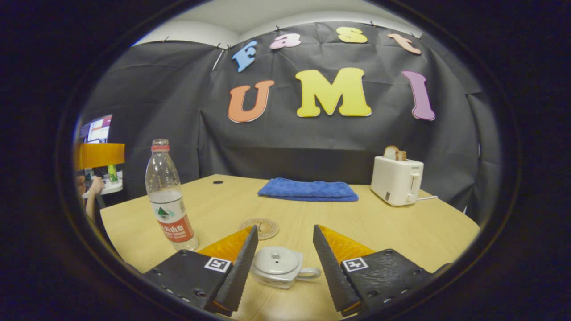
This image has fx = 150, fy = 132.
Estimate the distance from the camera to point column 322, row 172. [cm] Reply in plain English. Approximately 70.9 cm.
does point column 391, row 100 sit further than 35 cm away from the lens yep
Under 89 cm from the camera, point column 380, row 88? yep
Check whether the distance from the camera to point column 179, row 254 is below 3.4 cm. nope
Compute the depth of point column 270, row 231 in camera coordinates. [cm] Reply in plain English. That's 30.1 cm.
What's the camera depth reading for point column 159, row 191 in cm? Reply in plain English. About 15.8 cm from the camera.
Let me know the depth of point column 351, row 226. [cm] Reply in plain English. Estimated at 31.0 cm.
